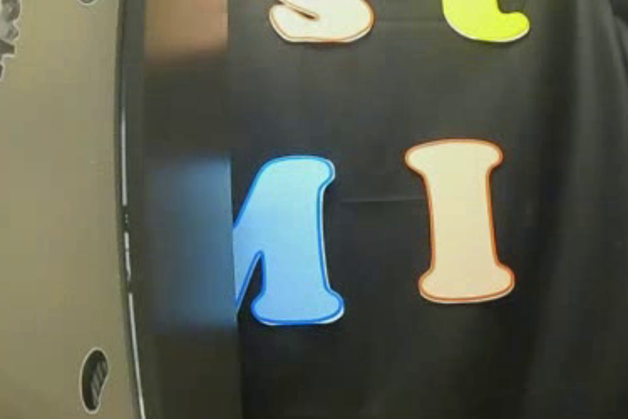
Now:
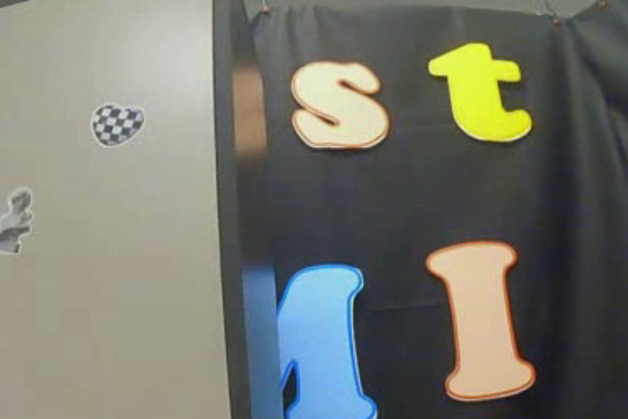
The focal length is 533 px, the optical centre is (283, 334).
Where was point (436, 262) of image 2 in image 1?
[415, 157]
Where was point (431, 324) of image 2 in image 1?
[406, 220]
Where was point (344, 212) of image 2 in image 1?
[318, 103]
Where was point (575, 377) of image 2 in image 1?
[558, 290]
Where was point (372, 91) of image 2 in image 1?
out of view
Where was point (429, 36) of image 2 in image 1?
out of view
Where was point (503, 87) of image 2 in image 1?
out of view
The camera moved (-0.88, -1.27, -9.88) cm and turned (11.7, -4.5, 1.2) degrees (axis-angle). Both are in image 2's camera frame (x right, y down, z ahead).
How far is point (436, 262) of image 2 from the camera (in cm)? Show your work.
Same point in image 1: (415, 157)
Lens distortion: too large to triangulate
Depth by eye ~ 92.7 cm
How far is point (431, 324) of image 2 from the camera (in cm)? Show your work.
Same point in image 1: (406, 220)
Lens distortion: too large to triangulate
Depth by eye ~ 91.8 cm
